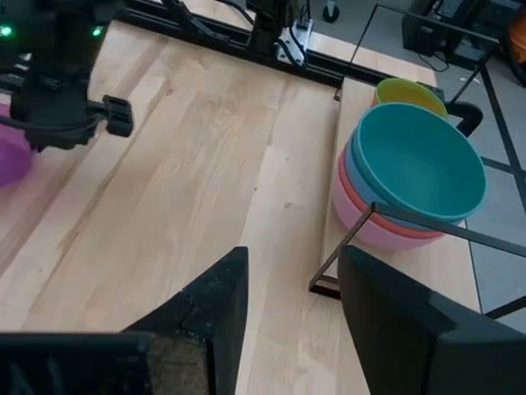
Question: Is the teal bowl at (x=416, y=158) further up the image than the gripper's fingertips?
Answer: yes

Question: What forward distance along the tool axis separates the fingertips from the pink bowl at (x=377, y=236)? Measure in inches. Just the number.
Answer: 9.9

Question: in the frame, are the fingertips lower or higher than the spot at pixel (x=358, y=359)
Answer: higher

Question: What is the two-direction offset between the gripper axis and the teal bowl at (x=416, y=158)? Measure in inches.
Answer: right: 7.2, down: 1.9

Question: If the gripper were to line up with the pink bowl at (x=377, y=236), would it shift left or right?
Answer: right

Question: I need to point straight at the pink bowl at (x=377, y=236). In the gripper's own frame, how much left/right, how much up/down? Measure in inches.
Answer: right: 4.7, down: 4.6

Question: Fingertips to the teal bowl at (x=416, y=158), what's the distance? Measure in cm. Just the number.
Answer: 38.0

